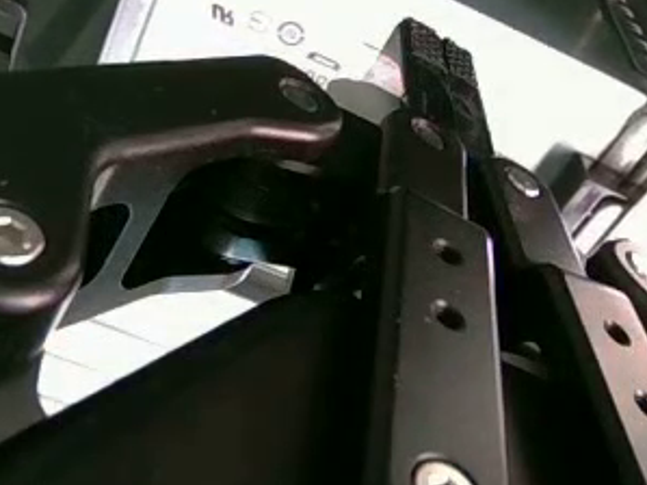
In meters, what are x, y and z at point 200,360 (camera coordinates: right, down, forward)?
(-0.011, 0.010, 0.079)

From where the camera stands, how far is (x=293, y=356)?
8.3 centimetres

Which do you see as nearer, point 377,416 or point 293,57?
point 377,416

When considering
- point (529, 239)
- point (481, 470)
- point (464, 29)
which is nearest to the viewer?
point (481, 470)

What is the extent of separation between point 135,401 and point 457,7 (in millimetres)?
153

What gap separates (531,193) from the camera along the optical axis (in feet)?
0.42

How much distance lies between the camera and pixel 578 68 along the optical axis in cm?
20.7

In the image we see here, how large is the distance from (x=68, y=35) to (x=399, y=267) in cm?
23.7

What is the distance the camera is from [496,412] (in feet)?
0.25

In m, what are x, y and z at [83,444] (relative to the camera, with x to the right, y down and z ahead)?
(-0.018, 0.015, 0.067)

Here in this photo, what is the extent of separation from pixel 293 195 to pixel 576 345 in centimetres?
4.2

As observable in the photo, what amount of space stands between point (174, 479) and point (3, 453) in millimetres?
12

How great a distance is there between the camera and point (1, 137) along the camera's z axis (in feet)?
0.27

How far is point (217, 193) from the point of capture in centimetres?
11.1

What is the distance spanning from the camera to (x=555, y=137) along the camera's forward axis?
22.0 cm

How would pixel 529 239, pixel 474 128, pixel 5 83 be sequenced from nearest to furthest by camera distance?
pixel 5 83 < pixel 529 239 < pixel 474 128

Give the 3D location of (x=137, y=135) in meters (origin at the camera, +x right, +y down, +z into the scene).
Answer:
(-0.020, -0.012, 0.092)

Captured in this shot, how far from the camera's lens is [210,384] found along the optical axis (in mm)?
76

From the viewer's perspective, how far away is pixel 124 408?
7.1 centimetres

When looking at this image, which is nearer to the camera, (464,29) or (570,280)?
(570,280)

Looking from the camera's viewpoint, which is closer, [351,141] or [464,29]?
[351,141]
